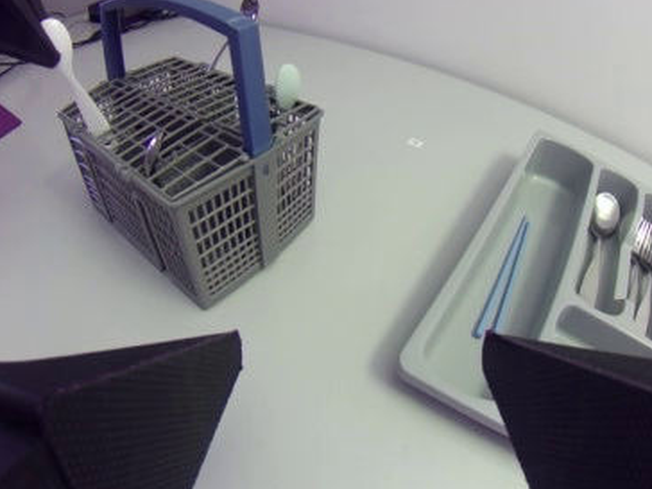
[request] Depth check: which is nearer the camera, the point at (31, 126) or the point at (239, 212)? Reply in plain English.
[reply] Weighing the point at (31, 126) against the point at (239, 212) for camera distance, the nearer is the point at (239, 212).
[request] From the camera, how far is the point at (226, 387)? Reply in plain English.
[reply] The camera sees the point at (226, 387) at a depth of 9.5 cm.
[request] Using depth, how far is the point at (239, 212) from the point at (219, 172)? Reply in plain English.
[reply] The distance of the point at (239, 212) from the point at (219, 172) is about 3.5 cm.
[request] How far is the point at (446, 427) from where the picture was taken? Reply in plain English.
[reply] From where the picture was taken, the point at (446, 427) is about 25.7 cm away.
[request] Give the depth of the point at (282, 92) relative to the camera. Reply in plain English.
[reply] The point at (282, 92) appears at a camera distance of 30.1 cm.
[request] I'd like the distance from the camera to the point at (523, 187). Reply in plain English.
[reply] The range from the camera to the point at (523, 187) is 44.1 cm.
